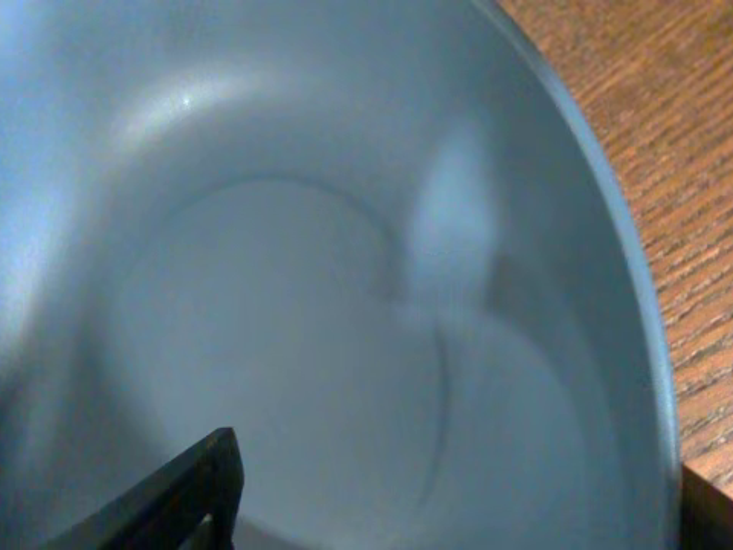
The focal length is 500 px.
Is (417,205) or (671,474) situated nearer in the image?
(671,474)

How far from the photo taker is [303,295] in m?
0.125

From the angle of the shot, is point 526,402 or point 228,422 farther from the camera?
point 228,422

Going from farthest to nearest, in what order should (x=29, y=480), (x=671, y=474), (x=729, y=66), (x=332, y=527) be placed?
1. (x=29, y=480)
2. (x=332, y=527)
3. (x=729, y=66)
4. (x=671, y=474)

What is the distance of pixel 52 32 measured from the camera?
12.9 cm

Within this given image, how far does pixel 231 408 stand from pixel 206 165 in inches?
2.58

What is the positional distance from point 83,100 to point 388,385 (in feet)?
0.369

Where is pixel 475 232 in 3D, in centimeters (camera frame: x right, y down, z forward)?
(2.3, -0.9, 10.3)

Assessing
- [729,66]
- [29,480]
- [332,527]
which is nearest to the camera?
[729,66]

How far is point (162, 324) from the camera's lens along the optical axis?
0.474 ft

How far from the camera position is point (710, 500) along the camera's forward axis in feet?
0.200

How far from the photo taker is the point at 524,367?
0.097 m

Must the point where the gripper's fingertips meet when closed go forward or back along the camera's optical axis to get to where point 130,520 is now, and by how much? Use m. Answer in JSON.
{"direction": "back", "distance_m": 0.028}

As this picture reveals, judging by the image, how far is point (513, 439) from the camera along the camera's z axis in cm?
9.7

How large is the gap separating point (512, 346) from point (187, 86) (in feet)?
0.356

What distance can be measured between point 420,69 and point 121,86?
0.085 meters

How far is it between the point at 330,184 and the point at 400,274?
0.029 metres

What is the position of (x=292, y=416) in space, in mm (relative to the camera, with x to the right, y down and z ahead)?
(-18, 35, 125)

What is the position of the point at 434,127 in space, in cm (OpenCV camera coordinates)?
(1.5, -3.2, 10.6)

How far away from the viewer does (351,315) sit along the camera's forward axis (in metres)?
0.119

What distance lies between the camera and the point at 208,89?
0.445 feet

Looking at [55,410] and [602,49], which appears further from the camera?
[55,410]

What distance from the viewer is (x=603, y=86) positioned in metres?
0.105

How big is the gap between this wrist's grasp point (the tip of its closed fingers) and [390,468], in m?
0.020

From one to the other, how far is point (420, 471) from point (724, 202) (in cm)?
8.4

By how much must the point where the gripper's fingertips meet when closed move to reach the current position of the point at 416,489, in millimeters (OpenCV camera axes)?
(3, 13, 14)

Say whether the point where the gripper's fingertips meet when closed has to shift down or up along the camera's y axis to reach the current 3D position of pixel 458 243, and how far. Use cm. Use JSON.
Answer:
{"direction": "up", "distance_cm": 4.1}
